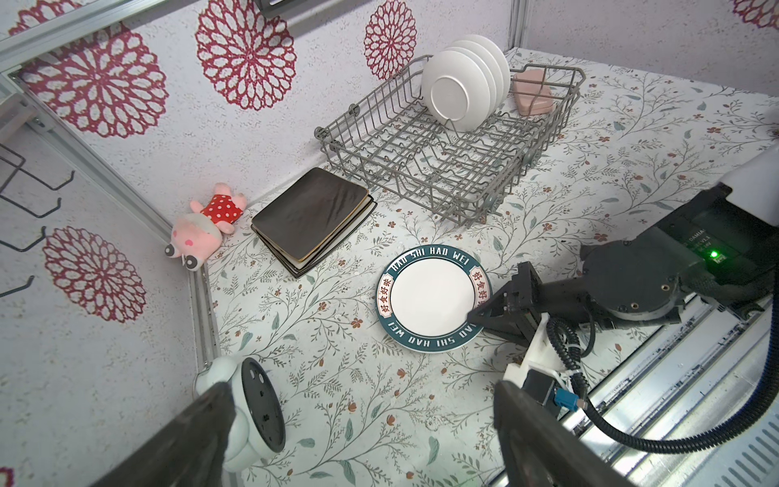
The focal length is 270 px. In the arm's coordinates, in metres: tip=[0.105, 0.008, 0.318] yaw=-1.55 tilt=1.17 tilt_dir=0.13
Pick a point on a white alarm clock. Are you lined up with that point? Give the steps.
White alarm clock: at (252, 404)
Going straight down, the gripper lands at: (428, 457)
Offset right in the picture ≈ -0.189 m
Offset up in the picture ≈ 0.046 m
Picture right, in the arm's axes = (cos(yaw), sin(yaw)) = (cos(-1.55), sin(-1.55)) = (0.021, -1.000)
Picture up, in the arm's axes = (-sin(yaw), cos(yaw)) = (1.000, 0.021)
Move = offset right * picture right + offset up * picture up = -0.189 * (0.021, -1.000) + 0.046 * (1.000, 0.021) = (0.042, 0.190) m
Target = tip + move = (0.105, 0.008) + (0.042, 0.190) = (0.147, 0.198) m
Distance to move = sqrt(0.042^2 + 0.190^2) = 0.195 m
Lined up (within 0.02 m)? 0.195 >= 0.02, so no
